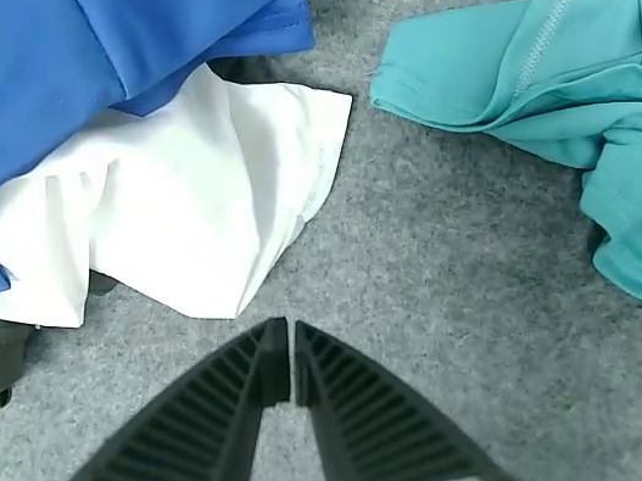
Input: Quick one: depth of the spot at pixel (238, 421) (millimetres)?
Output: 97 millimetres
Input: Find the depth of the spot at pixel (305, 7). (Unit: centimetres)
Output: 19.7 centimetres
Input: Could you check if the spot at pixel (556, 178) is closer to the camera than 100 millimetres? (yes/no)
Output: No
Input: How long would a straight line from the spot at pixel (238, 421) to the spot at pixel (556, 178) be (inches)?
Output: 9.1 inches
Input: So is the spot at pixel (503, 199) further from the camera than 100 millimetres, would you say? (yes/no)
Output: Yes
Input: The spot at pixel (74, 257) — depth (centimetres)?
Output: 21.4 centimetres
